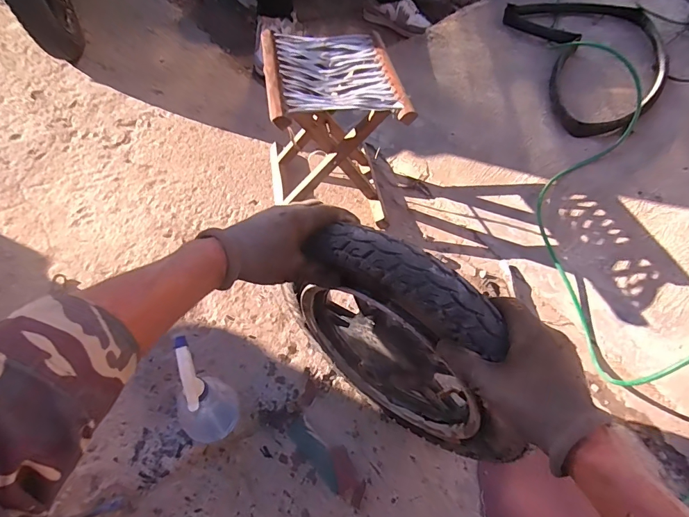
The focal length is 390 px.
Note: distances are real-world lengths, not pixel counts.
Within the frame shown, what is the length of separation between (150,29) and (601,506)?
160.7 centimetres

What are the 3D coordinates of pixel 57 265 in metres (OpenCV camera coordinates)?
(-0.559, 0.014, 0.762)

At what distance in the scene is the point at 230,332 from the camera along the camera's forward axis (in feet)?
2.353

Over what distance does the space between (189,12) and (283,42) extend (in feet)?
2.960

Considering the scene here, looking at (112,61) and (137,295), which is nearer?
(137,295)

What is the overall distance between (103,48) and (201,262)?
121.0cm

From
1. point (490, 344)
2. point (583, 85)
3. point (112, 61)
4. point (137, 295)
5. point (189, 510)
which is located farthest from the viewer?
point (112, 61)

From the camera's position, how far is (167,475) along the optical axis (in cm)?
57.5

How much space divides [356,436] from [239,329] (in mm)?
281

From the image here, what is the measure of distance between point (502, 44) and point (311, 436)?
1.182m

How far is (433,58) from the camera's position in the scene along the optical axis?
3.767 ft

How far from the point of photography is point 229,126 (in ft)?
3.655

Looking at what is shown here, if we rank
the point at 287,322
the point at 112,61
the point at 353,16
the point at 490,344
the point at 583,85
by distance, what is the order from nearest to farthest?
the point at 490,344
the point at 287,322
the point at 583,85
the point at 112,61
the point at 353,16

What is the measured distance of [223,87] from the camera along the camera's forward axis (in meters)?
1.127

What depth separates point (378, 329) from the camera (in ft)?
1.549

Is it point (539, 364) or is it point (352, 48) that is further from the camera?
point (352, 48)

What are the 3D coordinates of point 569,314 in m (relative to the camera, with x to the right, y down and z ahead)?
(0.451, 0.112, 0.781)

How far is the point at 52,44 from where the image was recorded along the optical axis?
105.6 centimetres

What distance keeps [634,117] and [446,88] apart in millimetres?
450

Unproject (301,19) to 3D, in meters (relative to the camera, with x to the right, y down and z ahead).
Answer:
(-0.152, -0.851, 1.392)

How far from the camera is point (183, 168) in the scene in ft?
3.120

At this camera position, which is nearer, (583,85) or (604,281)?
(604,281)

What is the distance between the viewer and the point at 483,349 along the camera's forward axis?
0.347 m
